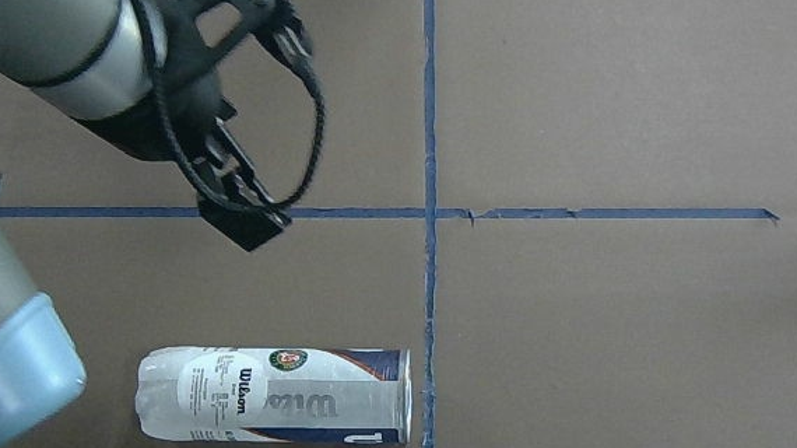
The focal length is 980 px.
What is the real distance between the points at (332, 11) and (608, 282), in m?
0.391
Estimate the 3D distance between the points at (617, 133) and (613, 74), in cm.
6.5
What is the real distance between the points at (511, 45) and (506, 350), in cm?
31.8
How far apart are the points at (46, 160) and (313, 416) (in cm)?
37.3
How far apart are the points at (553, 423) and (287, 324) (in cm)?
24.7
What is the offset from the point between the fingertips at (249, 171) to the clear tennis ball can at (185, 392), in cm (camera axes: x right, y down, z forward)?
-6.8, 15.8, 8.9
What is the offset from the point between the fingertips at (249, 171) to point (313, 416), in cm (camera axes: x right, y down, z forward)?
2.9, 17.8, 10.9
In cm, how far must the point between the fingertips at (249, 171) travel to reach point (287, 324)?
21.3
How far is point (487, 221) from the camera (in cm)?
89.7
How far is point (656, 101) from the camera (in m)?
0.939
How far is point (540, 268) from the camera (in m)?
0.884
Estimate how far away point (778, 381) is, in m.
0.844
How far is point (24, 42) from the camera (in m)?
0.428
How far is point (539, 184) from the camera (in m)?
0.905
